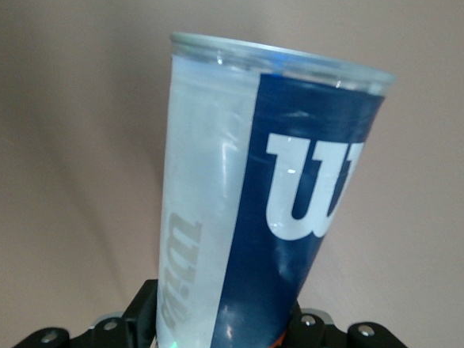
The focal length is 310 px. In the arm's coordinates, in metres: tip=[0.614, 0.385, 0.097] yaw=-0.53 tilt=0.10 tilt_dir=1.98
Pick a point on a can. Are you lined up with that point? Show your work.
Can: pixel (270, 122)
Spot straight below the gripper: (217, 291)
Error right in the picture ≈ 0.026 m
Error up in the picture ≈ 0.079 m
Picture right, in the arm's axes = (cos(yaw), sin(yaw)) = (cos(-0.53), sin(-0.53)) = (0.863, -0.506)
Picture up, in the arm's axes = (-sin(yaw), cos(yaw)) = (0.506, 0.863)
Move = error right × picture right + error up × picture up = 0.026 × (0.863, -0.506) + 0.079 × (0.506, 0.863) = (0.062, 0.055) m
Goal = tip + move = (0.614, 0.385) + (0.062, 0.055) = (0.676, 0.440) m
Distance to move = √(0.062² + 0.055²) = 0.083 m
Lined up (within 0.02 m)? 0.083 ≥ 0.02, so no
